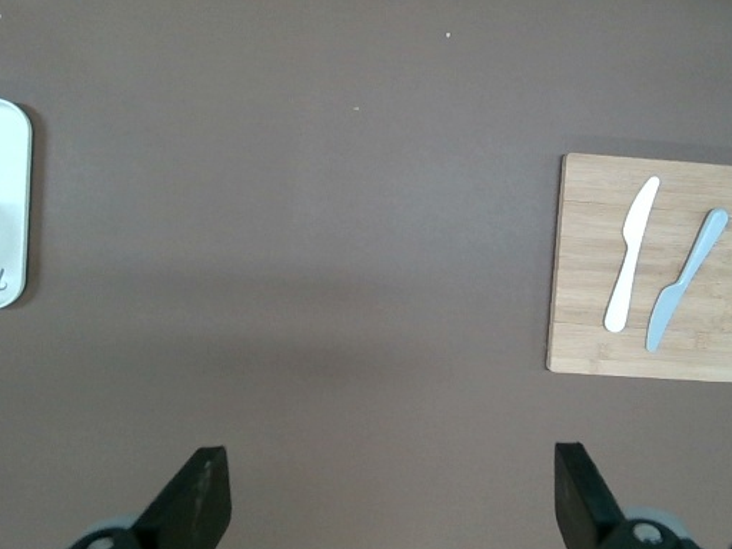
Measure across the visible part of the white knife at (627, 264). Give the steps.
Physical span ≈ 16.6 cm
Opposite edges: (611, 331), (647, 182)
Apparent span = √((647 - 611)² + (331 - 182)²) = 153 px
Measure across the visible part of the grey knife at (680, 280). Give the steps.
Physical span ≈ 16.6 cm
Opposite edges: (646, 342), (721, 209)
Apparent span = √((721 - 646)² + (342 - 209)²) = 153 px
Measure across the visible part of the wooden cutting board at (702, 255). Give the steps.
Physical span ≈ 23.6 cm
Opposite edges: (692, 379), (710, 165)
Apparent span = √((710 - 692)² + (379 - 165)²) = 215 px
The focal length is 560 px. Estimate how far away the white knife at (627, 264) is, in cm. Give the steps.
Distance = focal length · physical span / apparent span = 560 · 16.6 / 153 = 60.8 cm
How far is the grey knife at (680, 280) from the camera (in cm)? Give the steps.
Distance = focal length · physical span / apparent span = 560 · 16.6 / 153 = 60.8 cm
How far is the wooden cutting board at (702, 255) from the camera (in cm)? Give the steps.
Distance = focal length · physical span / apparent span = 560 · 23.6 / 215 = 61.5 cm
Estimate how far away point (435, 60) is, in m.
0.596
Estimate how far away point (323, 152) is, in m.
0.594
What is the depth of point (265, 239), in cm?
59.5
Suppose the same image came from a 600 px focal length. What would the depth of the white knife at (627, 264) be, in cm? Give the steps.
Distance = focal length · physical span / apparent span = 600 · 16.6 / 153 = 65.1 cm
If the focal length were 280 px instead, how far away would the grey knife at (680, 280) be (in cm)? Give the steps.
Distance = focal length · physical span / apparent span = 280 · 16.6 / 153 = 30.4 cm
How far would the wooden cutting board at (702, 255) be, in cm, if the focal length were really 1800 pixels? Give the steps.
Distance = focal length · physical span / apparent span = 1800 · 23.6 / 215 = 197.6 cm
